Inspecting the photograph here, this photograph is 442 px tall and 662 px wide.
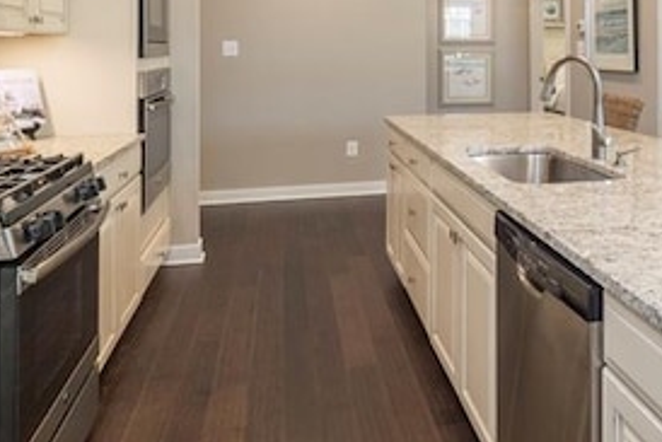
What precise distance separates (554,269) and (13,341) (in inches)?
47.6

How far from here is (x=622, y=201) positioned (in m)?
1.79

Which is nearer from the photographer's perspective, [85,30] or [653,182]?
[653,182]

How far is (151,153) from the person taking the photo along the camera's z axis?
3799mm

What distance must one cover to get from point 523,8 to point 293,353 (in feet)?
15.9

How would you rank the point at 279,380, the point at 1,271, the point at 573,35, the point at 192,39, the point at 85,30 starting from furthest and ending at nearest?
the point at 573,35, the point at 192,39, the point at 85,30, the point at 279,380, the point at 1,271

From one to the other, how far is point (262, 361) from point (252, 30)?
12.1 feet

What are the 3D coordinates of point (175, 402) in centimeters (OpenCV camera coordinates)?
(-51, 62, 287)

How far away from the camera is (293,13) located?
620 centimetres

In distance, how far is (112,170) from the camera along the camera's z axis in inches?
122

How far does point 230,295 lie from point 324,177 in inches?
103

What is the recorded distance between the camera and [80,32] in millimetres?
3557

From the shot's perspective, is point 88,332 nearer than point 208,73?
Yes

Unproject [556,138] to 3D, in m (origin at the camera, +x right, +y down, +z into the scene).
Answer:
(0.96, -0.35, 3.09)

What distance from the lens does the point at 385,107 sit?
21.1 ft

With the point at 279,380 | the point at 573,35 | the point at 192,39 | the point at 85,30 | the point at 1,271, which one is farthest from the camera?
the point at 573,35

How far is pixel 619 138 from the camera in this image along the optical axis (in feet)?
10.0

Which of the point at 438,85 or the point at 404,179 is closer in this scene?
the point at 404,179

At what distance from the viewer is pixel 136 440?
8.60 feet

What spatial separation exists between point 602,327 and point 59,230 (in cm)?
142

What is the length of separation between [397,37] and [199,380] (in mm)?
4035

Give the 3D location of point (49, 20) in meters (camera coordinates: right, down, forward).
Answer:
(-1.11, -0.83, 3.31)

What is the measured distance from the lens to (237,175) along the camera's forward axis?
6.38 meters
